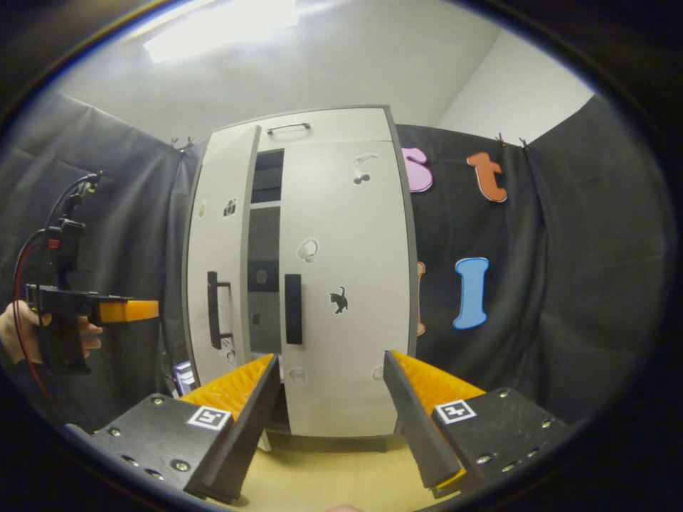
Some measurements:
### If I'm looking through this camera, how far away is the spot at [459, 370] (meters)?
0.758

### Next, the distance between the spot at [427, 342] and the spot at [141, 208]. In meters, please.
1.253

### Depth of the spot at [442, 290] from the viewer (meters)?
0.779

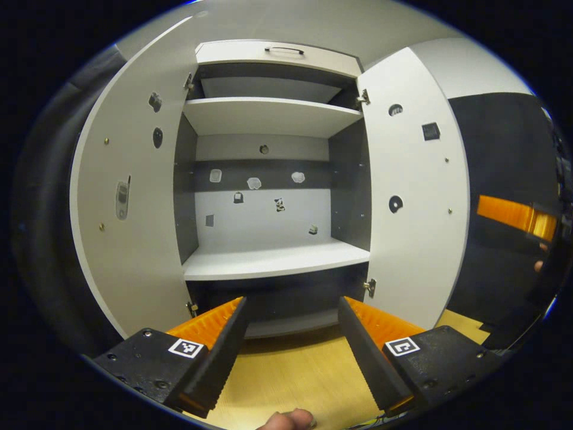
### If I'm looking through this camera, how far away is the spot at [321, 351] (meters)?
0.414

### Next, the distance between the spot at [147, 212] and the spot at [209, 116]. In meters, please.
0.359

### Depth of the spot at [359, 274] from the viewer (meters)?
0.487

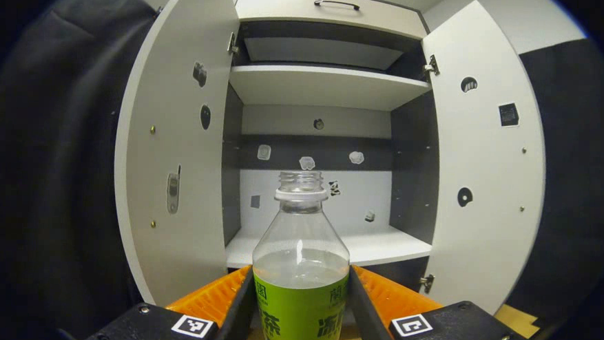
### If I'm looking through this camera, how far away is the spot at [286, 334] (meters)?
0.101

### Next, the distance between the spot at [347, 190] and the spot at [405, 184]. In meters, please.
0.177

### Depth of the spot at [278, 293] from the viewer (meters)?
0.102

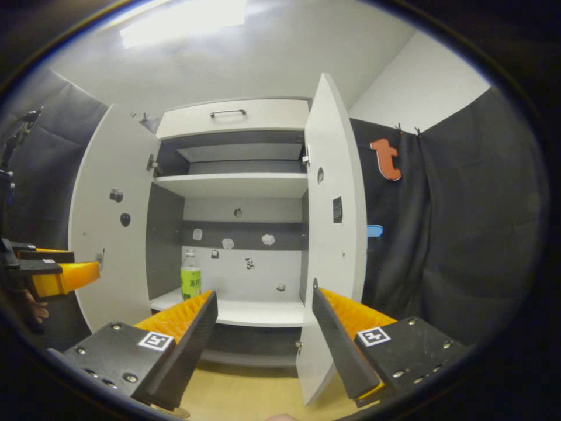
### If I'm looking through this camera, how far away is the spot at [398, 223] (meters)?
0.841

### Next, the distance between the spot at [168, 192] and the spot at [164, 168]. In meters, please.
0.099

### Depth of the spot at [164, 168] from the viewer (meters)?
0.511

